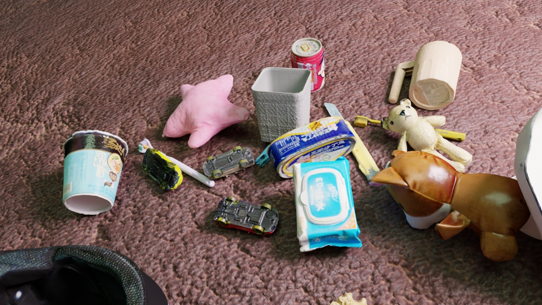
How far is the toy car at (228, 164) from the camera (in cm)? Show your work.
Opposite edges: (203, 172), (252, 153)
Real size across the view ≈ 9.2 cm
Size in pixels = √((252 − 203)² + (172 − 153)²) = 53 px
Focal length ≈ 390 px
Depth = focal length × real size ÷ size in pixels = 390 × 9.2 ÷ 53 = 67.7 cm
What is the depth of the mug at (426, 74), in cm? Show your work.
Opposite edges: (394, 75), (459, 75)
Real size across the view ≈ 12.4 cm
Size in pixels = 459 − 394 = 65 px
Depth = focal length × real size ÷ size in pixels = 390 × 12.4 ÷ 65 = 74.4 cm
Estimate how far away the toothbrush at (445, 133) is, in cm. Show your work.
Opposite edges: (354, 120), (465, 136)
Real size across the view ≈ 20.2 cm
Size in pixels = √((465 − 354)² + (136 − 120)²) = 112 px
Depth = focal length × real size ÷ size in pixels = 390 × 20.2 ÷ 112 = 70.3 cm
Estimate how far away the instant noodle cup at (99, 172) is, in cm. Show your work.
Opposite edges: (95, 130), (95, 214)
Real size across the view ≈ 14.9 cm
Size in pixels = 214 − 130 = 84 px
Depth = focal length × real size ÷ size in pixels = 390 × 14.9 ÷ 84 = 69.2 cm
